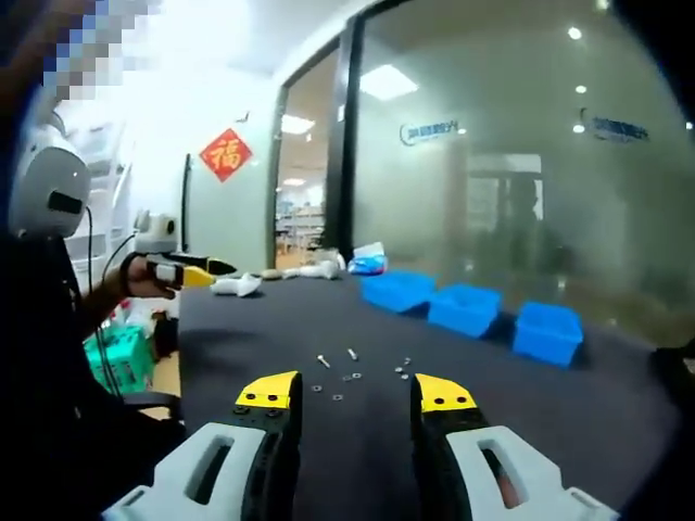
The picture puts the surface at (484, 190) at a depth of 563mm.
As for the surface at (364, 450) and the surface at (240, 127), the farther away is the surface at (240, 127).
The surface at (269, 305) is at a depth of 478mm.
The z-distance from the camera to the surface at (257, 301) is 497mm.
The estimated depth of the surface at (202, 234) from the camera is 1431mm.
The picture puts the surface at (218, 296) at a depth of 501mm.
